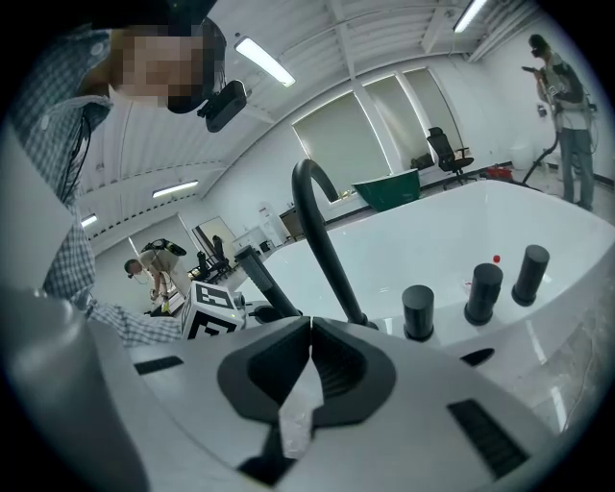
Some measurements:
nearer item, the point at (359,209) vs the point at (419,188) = the point at (419,188)
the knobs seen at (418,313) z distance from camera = 0.15 meters
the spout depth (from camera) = 0.15 meters
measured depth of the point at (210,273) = 3.95 meters
